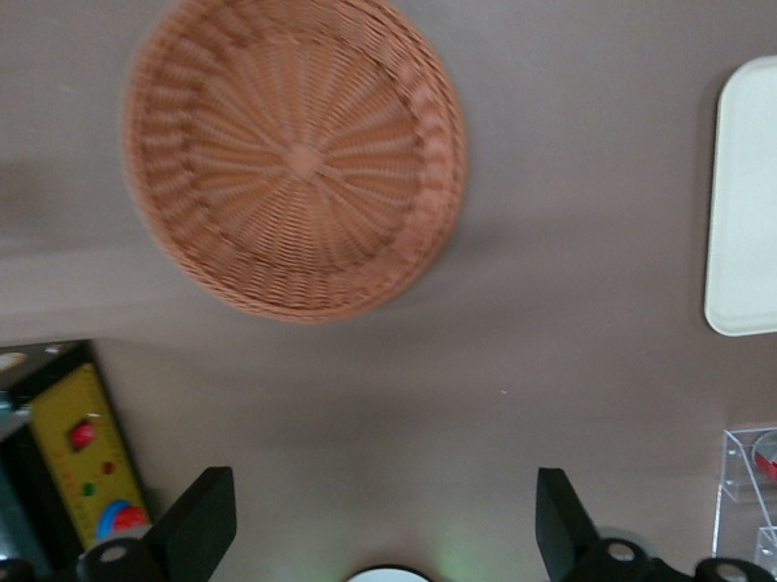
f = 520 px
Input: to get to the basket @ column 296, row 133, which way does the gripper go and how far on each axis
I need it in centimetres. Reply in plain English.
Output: 10.8 cm left, 16.3 cm up and 34.5 cm forward to reach the basket.
